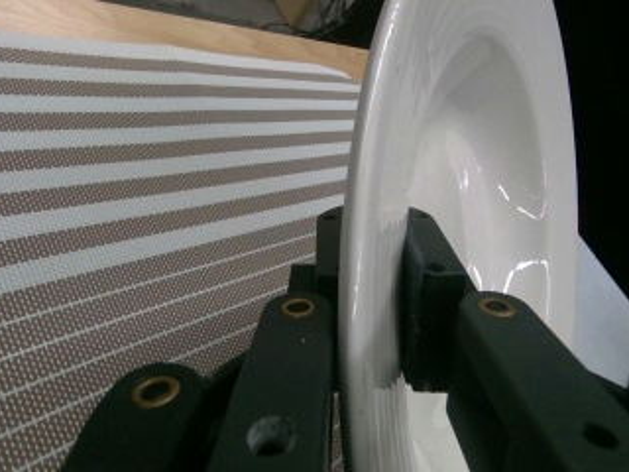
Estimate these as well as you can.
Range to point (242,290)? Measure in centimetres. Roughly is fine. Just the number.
23
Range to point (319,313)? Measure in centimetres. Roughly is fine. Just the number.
8
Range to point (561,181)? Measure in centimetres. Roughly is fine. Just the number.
20
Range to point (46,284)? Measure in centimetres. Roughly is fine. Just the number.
18
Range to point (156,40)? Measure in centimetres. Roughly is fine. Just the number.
31
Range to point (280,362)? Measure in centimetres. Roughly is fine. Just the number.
6
